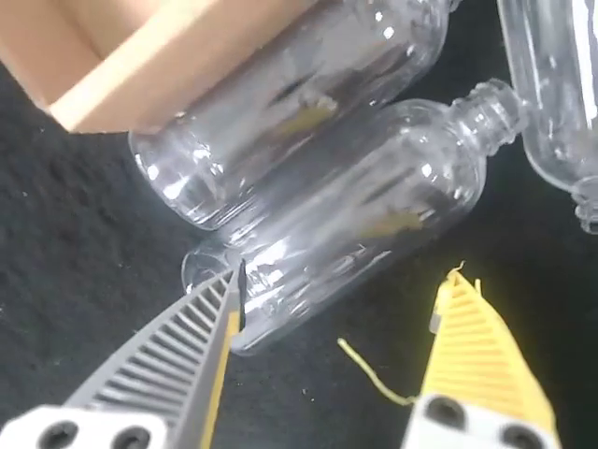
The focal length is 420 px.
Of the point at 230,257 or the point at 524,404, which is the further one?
the point at 230,257

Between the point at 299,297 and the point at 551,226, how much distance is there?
95mm

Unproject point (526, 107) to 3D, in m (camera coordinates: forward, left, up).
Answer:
(0.145, -0.081, 0.038)

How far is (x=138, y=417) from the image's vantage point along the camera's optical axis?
0.074 m

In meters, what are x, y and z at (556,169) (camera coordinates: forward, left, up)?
(0.148, -0.093, 0.017)

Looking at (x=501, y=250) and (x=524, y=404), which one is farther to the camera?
(x=501, y=250)

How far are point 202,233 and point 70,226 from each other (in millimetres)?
55

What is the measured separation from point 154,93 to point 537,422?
12.0 cm

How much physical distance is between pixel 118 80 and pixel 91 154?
74 mm

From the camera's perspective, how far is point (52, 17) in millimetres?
145

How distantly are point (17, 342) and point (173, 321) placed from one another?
4.88 inches

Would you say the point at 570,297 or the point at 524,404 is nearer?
the point at 524,404

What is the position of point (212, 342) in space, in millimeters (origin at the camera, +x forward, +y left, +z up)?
(100, 18, -29)

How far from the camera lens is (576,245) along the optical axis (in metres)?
0.153

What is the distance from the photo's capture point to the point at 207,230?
0.167 meters

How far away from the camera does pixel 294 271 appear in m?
0.156

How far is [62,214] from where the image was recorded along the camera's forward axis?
0.173 meters

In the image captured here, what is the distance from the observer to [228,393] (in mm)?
177

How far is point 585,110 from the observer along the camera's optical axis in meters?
0.142

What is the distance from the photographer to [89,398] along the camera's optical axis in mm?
80
